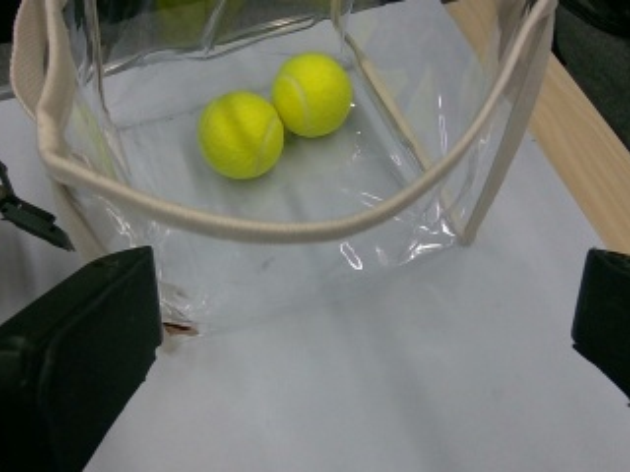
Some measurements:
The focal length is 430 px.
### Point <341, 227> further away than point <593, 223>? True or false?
false

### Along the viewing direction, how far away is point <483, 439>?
around 11in

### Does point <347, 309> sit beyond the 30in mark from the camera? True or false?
false

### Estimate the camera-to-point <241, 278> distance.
around 13in

